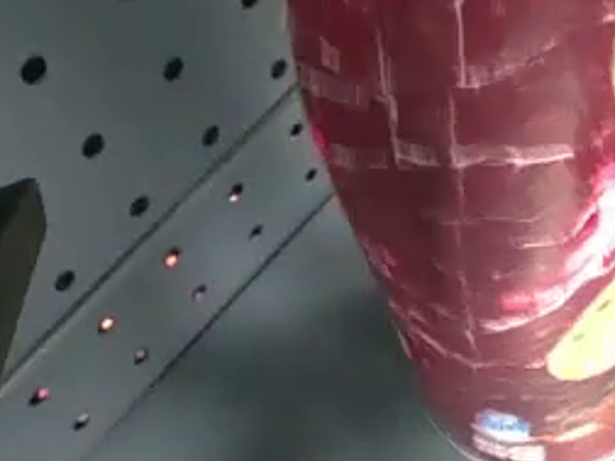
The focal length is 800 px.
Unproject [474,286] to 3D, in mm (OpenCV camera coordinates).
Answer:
(24, 8, 116)

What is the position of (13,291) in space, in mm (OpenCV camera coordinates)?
(-42, 9, 113)

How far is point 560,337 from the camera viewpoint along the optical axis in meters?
0.128

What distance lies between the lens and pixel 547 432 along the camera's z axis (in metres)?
0.165

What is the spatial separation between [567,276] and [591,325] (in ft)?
0.064

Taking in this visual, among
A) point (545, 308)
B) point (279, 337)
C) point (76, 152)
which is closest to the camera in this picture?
point (545, 308)

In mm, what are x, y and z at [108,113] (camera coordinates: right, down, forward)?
(-45, -27, 182)

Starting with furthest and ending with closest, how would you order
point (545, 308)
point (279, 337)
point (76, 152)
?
point (279, 337), point (76, 152), point (545, 308)

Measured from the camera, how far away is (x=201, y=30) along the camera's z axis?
7.40 inches

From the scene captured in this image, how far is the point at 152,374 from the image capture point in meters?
0.237

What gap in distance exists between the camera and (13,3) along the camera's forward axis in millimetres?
151

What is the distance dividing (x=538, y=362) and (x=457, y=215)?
46 millimetres

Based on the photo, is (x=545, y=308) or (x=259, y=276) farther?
(x=259, y=276)

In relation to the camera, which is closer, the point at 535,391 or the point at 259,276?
the point at 535,391

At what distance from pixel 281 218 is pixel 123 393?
0.072m

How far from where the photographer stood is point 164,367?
23.9 centimetres

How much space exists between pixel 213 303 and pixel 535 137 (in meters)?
0.168

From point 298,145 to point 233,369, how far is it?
0.069 meters

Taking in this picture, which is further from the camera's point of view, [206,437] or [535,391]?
[206,437]

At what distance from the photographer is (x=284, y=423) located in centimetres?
22.6

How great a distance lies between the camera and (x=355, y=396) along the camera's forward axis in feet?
0.741

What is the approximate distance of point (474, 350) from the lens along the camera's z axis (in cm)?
13.4

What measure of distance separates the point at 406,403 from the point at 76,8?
0.134 m
